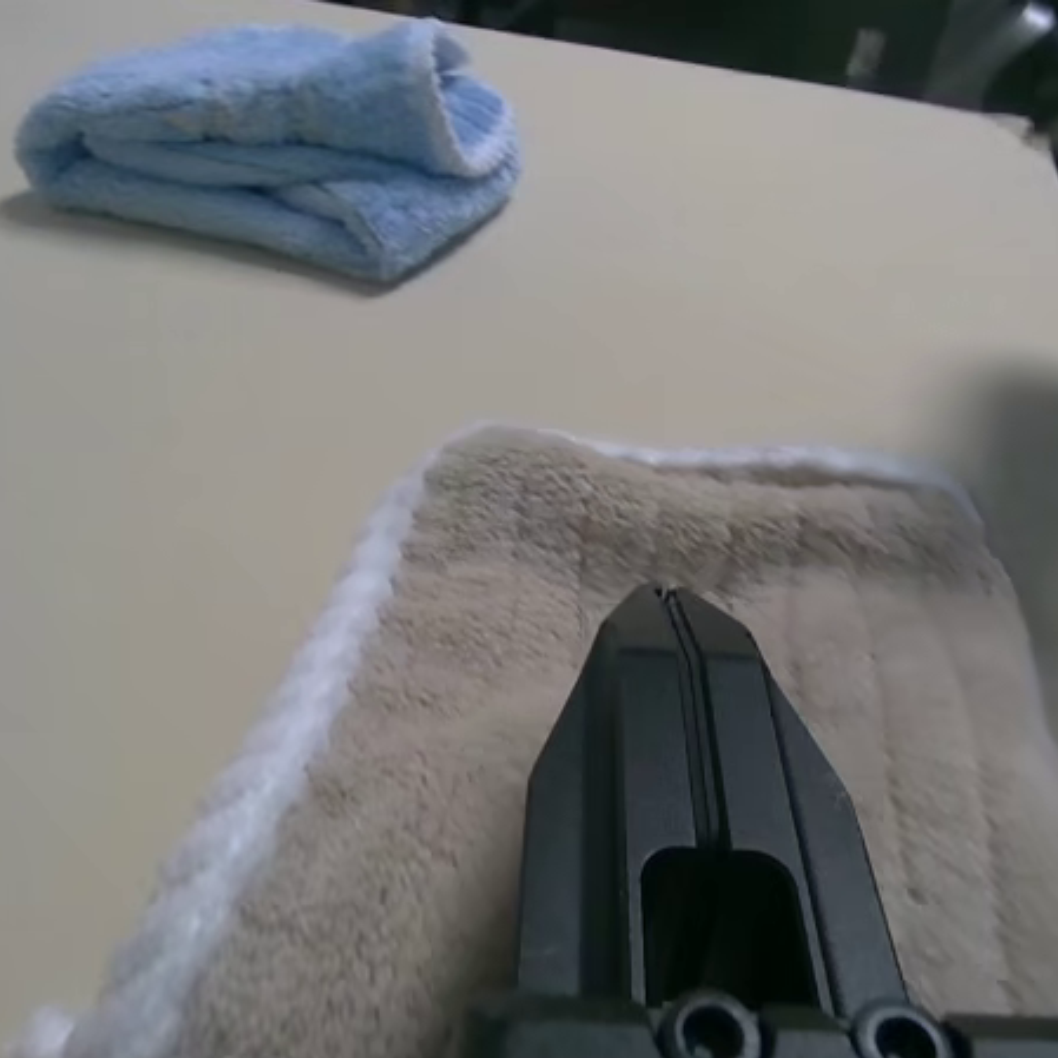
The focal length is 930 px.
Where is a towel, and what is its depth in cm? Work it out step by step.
Pixel: (333, 151)
Opposite edges: (22, 165), (514, 146)
Size in the image = √((514 - 22)² + (165 - 146)²) = 492 px
Actual size ≈ 16.5 cm
Distance from the camera = focal length · actual size / size in the image = 930 · 16.5 / 492 = 31.2 cm
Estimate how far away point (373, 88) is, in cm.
29.4
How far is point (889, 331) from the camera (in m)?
0.327
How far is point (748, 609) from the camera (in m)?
0.199
